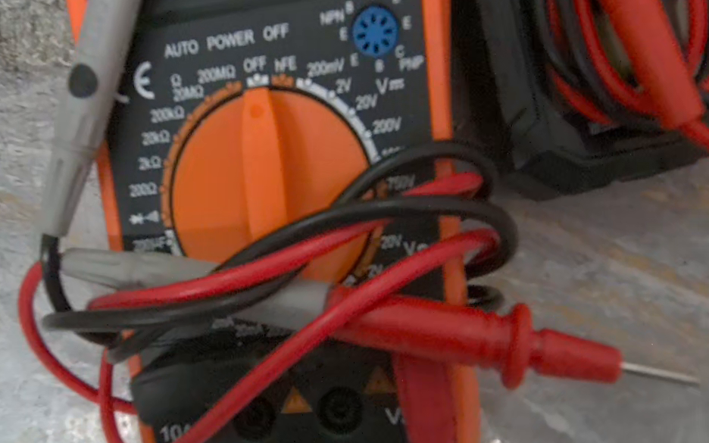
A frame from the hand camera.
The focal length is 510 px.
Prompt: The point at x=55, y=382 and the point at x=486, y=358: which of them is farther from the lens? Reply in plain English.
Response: The point at x=55, y=382, I'd say.

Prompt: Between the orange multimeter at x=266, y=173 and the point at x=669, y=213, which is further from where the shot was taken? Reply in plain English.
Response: Farther: the point at x=669, y=213

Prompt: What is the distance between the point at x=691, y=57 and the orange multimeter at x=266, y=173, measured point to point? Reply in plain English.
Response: It comes to 0.085 m.

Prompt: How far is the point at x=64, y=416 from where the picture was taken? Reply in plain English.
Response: Close to 0.145 m.

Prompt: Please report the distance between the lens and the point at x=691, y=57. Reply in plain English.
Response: Close to 0.109 m.

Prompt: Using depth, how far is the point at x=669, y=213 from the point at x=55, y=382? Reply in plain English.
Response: Around 0.182 m.

